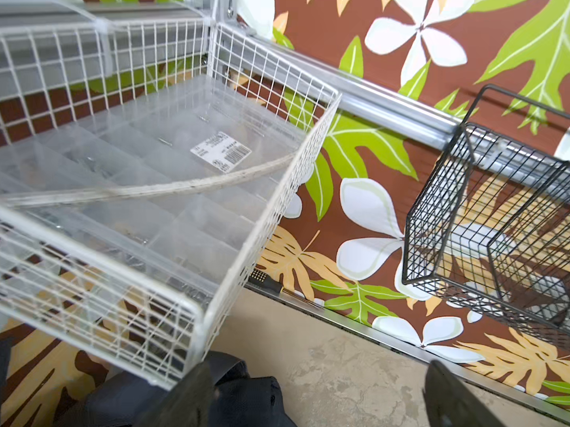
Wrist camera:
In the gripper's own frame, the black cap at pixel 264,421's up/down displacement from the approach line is ten inches down.
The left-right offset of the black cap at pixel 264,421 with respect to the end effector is three inches to the left.
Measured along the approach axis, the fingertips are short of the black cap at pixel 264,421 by five inches.
